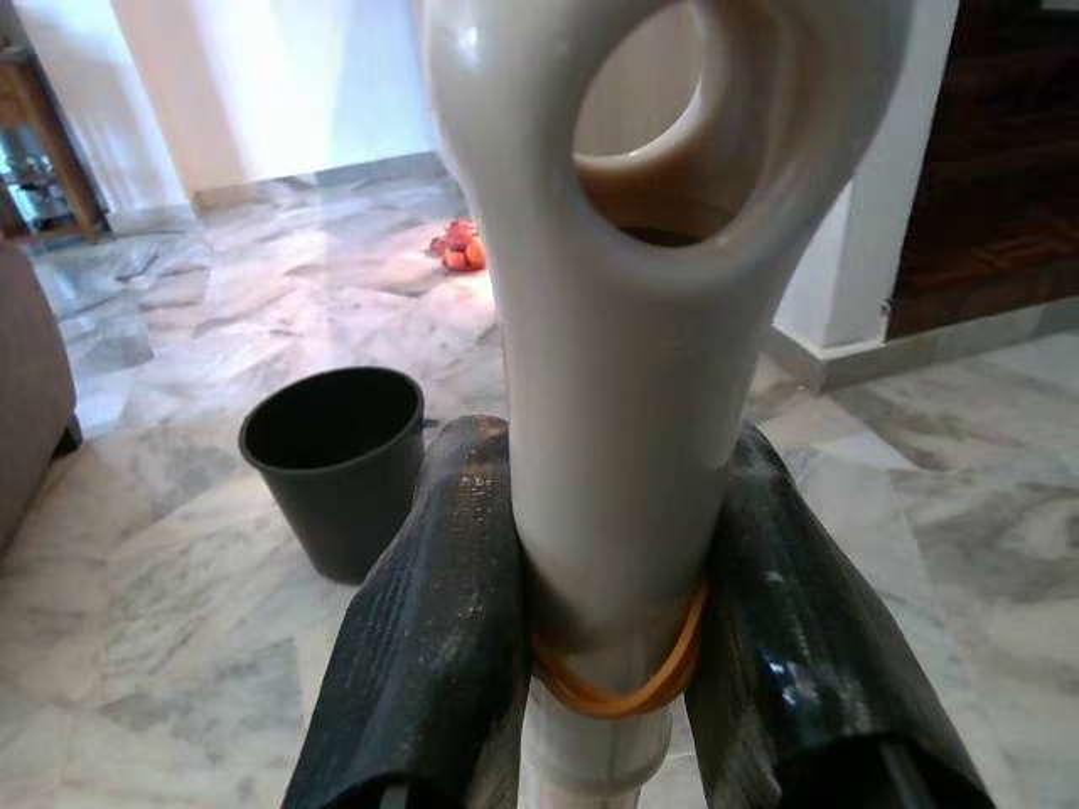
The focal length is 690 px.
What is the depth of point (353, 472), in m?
0.953
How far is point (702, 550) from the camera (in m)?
0.065
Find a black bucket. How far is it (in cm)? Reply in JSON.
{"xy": [354, 492], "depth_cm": 97.7}
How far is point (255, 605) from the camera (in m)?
1.108
